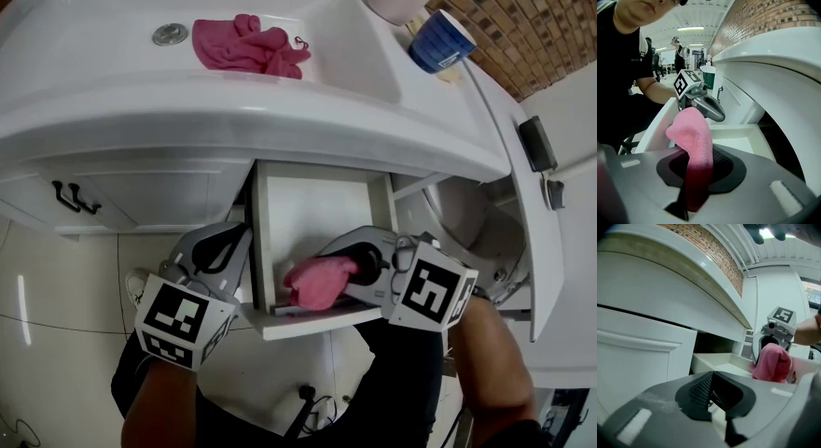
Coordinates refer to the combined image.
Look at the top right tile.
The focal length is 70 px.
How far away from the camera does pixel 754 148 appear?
172mm

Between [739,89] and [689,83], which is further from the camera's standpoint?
[739,89]

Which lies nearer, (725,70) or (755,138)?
(755,138)

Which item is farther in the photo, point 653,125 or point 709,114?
point 709,114

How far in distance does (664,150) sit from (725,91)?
0.377 meters

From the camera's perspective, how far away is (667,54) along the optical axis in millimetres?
2876

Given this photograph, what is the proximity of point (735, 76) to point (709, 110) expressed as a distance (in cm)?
18.7

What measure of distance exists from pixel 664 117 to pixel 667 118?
0.55 inches

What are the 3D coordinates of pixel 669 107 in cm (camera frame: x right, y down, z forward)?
(-7.8, -0.9, 11.5)

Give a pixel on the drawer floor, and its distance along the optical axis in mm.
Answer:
(737, 142), 196 mm

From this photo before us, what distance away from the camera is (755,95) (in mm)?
148

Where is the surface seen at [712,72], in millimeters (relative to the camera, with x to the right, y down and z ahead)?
(124, -1157, 1729)

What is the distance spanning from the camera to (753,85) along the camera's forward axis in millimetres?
149

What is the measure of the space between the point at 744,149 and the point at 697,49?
562.6cm

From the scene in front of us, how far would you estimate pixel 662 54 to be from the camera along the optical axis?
2.813m

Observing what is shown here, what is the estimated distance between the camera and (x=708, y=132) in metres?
0.089

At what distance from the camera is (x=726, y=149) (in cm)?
7.9

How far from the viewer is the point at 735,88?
0.248 metres
